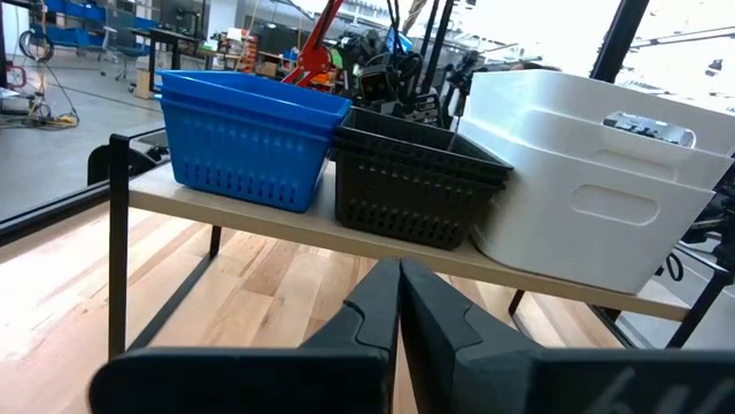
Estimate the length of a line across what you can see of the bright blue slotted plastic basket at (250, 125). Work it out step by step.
True size ≈ 9.6 cm
Edge pixels: (164, 118), (324, 155)
Size in the image = √((324 - 164)² + (155 - 118)²) = 164 px
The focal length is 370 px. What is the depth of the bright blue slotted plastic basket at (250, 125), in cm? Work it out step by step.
Depth = focal length × true size / size in the image = 370 × 9.6 / 164 = 21.7 cm
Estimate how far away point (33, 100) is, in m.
3.412
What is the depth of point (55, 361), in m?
0.267
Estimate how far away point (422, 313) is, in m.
0.076
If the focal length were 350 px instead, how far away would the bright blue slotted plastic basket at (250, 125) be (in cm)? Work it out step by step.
Depth = focal length × true size / size in the image = 350 × 9.6 / 164 = 20.5 cm
